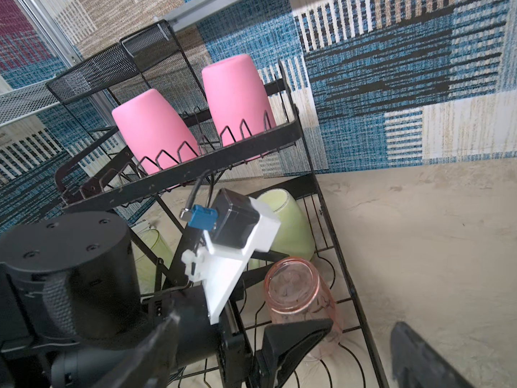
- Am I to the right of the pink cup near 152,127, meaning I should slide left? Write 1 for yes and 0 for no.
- 1
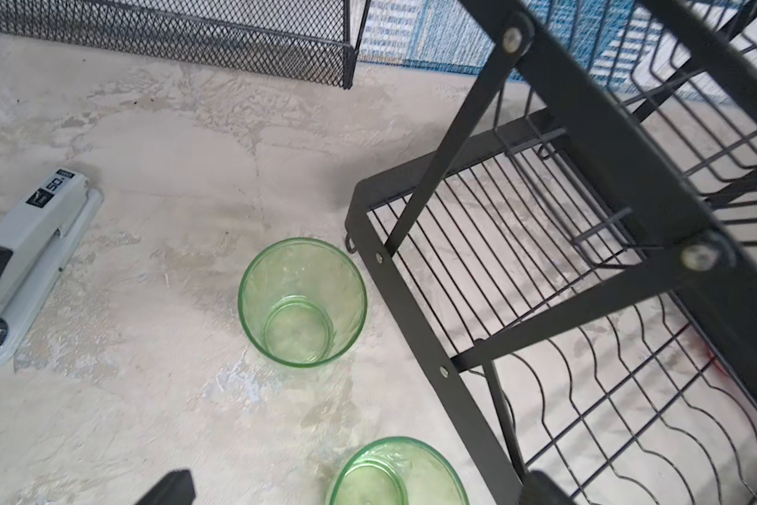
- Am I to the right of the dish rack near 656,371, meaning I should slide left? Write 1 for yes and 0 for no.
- 0
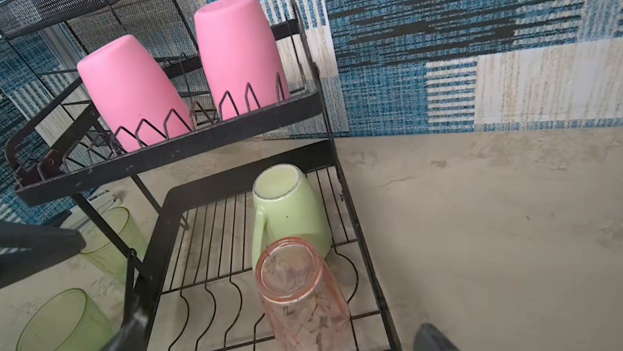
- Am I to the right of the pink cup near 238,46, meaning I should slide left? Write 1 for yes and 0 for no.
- 1
